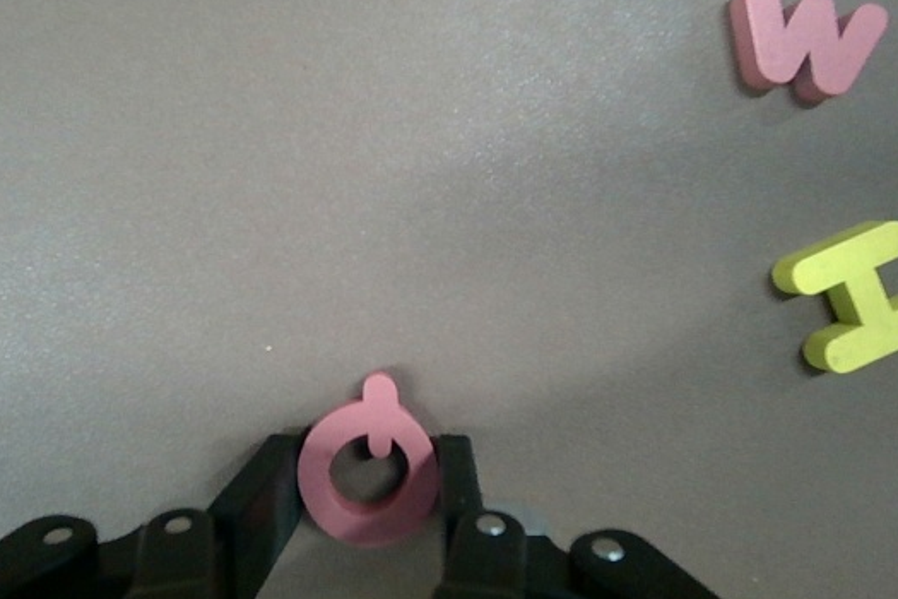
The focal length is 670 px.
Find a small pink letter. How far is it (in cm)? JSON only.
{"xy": [801, 45], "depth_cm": 16.1}
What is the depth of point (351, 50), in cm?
16.1
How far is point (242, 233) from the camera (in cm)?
15.8
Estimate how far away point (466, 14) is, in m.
0.163
